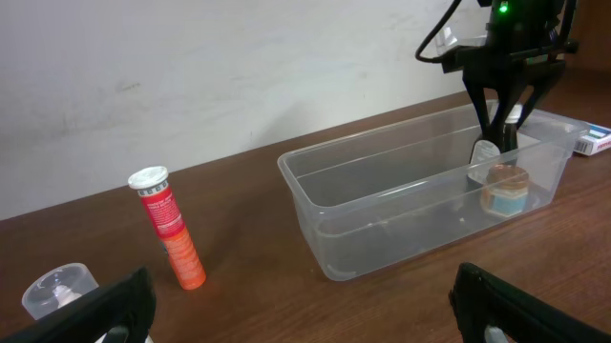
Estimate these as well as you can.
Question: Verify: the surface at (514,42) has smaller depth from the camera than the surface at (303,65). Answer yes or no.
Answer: yes

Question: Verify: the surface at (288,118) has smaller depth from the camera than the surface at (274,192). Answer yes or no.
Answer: no

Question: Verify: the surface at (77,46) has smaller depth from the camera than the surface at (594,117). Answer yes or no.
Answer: yes

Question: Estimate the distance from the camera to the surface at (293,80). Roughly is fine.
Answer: 637 mm

